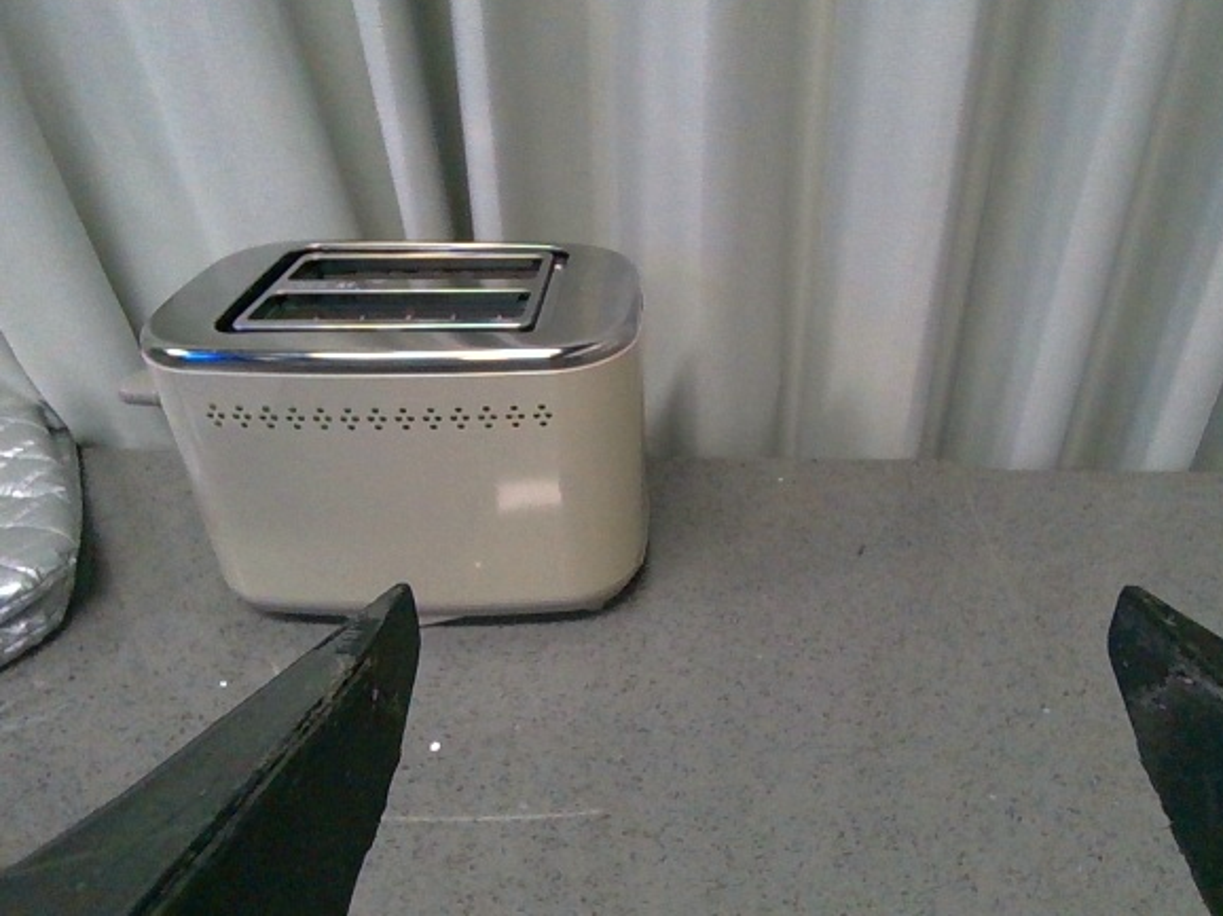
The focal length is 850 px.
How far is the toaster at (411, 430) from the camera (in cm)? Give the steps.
Actual span ≈ 23.3 cm
Edge pixels: (177, 437), (642, 424)
Apparent span = √((642 − 177)² + (437 − 424)²) = 465 px
Distance = focal length × actual span ÷ apparent span = 850 × 23.3 ÷ 465 = 42.6 cm
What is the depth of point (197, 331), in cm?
40.8
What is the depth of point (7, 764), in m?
0.408
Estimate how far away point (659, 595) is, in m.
0.510
